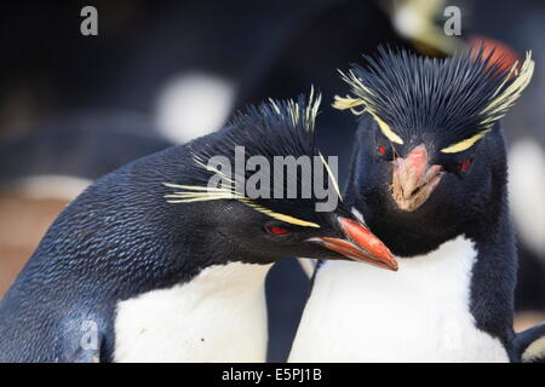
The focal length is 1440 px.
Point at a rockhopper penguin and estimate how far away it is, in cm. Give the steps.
Position in the image: (424, 218)
Edge pixels: (400, 360), (448, 58)
Size in pixels = sqrt((448 - 400)^2 + (360 - 58)^2) = 306 px
Actual size ≈ 20.0 cm
Depth = focal length * actual size / size in pixels = 1440 * 20.0 / 306 = 94.1 cm
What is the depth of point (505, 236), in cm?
97.2
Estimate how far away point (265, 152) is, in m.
0.895
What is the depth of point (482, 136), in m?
0.913
